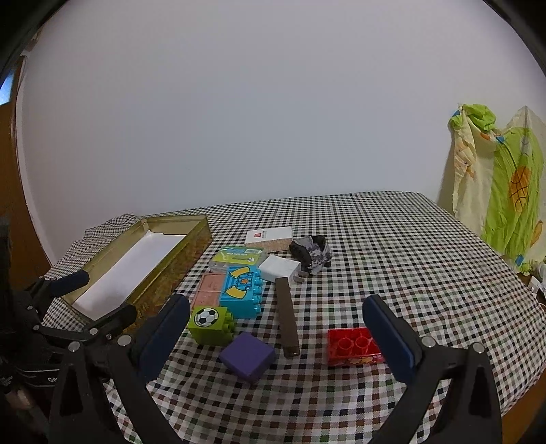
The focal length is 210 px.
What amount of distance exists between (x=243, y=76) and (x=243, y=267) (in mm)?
443

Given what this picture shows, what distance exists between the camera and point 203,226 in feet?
1.15

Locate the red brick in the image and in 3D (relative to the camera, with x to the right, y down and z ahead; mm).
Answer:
[353, 345], at (70, 98, 157)

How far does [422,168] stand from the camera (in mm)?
455

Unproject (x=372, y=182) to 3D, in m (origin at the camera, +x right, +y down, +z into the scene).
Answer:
(0.256, -0.133, 0.495)

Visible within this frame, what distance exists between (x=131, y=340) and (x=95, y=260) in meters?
0.37

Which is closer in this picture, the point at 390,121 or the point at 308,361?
the point at 308,361

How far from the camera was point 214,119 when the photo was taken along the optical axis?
46.1 centimetres

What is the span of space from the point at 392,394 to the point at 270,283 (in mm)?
199

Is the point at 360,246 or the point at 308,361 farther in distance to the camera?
the point at 360,246

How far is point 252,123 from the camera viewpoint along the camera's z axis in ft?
1.50

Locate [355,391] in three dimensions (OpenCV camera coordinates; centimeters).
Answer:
(6.8, 13.2, 12.9)

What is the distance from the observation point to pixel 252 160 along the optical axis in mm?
507

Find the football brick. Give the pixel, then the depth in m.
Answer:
(210,324), 0.182 m

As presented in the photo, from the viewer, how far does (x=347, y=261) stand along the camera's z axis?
0.950 feet

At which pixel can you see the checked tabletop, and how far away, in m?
(410, 256), 0.274 m

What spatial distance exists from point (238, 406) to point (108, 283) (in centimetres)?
31.8

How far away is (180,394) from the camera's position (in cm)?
13.9

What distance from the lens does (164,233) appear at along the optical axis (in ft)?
1.40

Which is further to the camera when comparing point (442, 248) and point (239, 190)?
point (239, 190)
